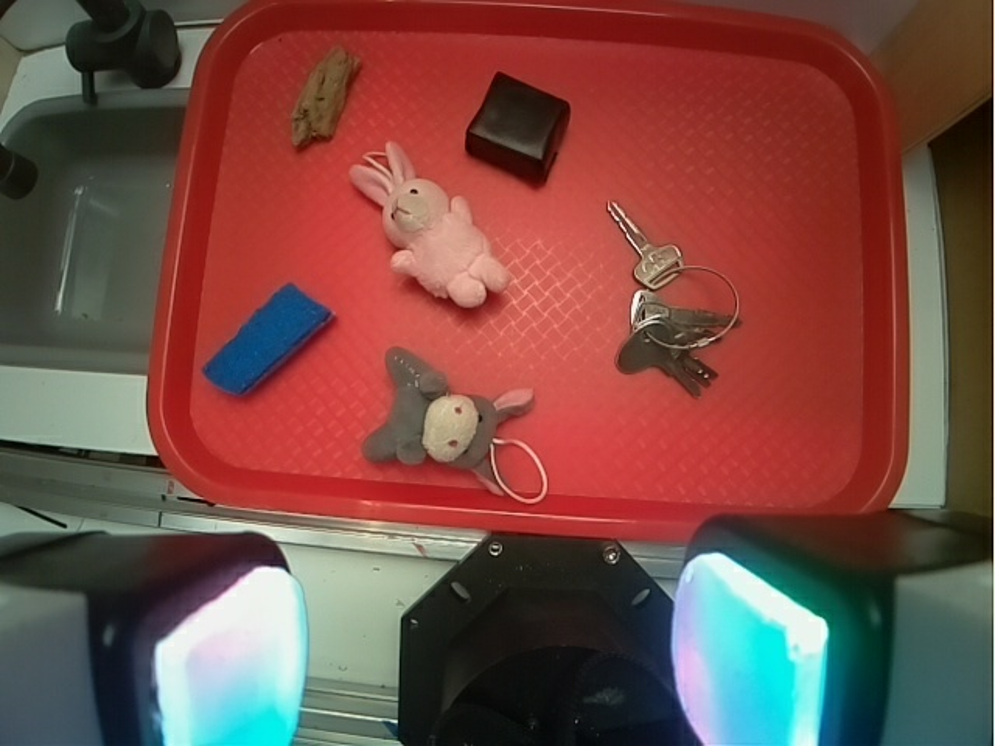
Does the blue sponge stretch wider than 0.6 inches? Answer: yes
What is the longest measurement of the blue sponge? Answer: The longest measurement of the blue sponge is around 2.7 inches.
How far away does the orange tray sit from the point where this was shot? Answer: The orange tray appears at a camera distance of 10.9 inches.
